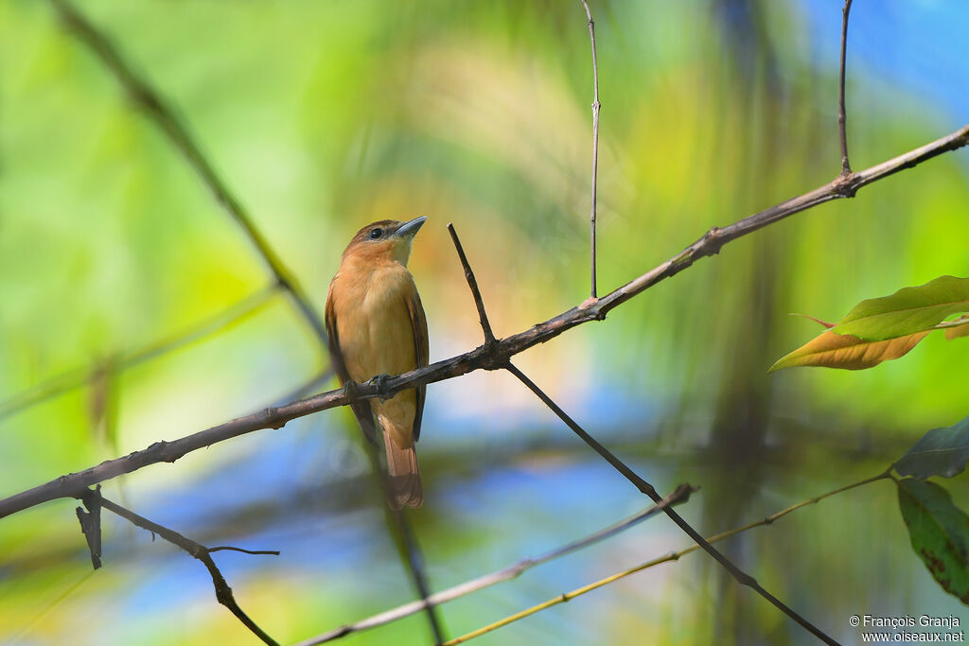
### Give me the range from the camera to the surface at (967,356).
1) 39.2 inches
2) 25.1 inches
2) 25.1 inches

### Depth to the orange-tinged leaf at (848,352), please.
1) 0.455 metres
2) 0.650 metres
1) 0.455 metres

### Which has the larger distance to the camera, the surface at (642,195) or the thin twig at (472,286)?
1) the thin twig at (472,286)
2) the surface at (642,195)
2) the surface at (642,195)

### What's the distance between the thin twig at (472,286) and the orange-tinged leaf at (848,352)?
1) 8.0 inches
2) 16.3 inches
1) 8.0 inches

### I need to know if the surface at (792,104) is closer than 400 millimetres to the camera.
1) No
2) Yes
1) No

